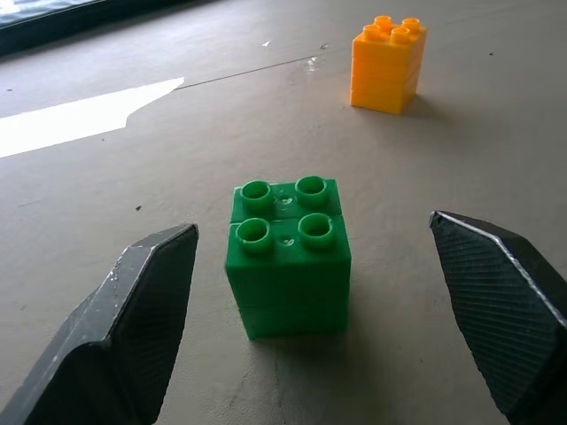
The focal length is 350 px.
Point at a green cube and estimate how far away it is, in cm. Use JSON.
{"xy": [288, 257], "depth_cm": 9.0}
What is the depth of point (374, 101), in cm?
20.3
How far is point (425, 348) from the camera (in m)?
0.105
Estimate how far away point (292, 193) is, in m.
0.106
